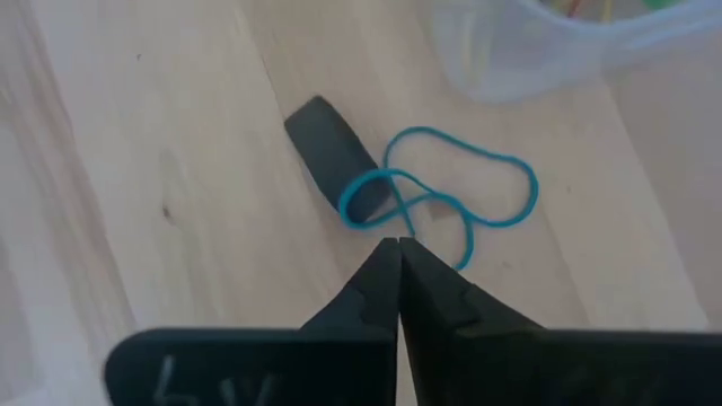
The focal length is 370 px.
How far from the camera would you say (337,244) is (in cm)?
16.0

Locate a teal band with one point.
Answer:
(496, 169)

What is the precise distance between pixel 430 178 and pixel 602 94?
0.281ft

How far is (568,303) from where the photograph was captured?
156mm

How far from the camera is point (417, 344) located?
82mm

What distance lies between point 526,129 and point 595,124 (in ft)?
0.10

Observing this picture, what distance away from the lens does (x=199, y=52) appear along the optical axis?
0.549 feet

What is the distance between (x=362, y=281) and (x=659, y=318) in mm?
153

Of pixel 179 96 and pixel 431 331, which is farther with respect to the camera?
pixel 179 96

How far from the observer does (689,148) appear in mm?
158

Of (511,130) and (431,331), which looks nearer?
(431,331)

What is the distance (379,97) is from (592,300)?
12.7 centimetres

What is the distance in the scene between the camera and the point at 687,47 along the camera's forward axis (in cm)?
16.1

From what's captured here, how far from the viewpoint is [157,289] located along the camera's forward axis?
161 millimetres

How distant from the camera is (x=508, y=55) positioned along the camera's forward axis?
0.532ft

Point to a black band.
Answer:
(326, 140)

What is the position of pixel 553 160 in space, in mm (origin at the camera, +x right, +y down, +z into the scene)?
(85, -19, 160)

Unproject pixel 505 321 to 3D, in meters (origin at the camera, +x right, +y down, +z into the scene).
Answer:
(0.024, 0.020, 0.061)

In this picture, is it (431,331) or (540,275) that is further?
(540,275)
